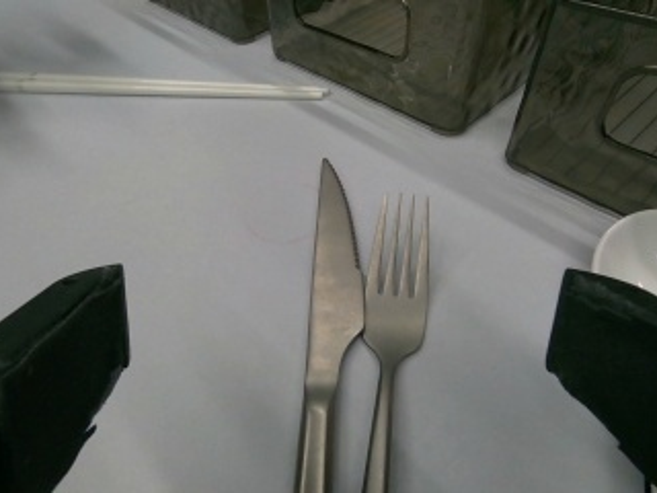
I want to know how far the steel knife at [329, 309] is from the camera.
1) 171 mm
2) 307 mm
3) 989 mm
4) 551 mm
1)
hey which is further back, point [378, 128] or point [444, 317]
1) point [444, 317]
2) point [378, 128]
2)
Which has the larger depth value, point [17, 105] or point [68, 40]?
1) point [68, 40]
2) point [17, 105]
1)
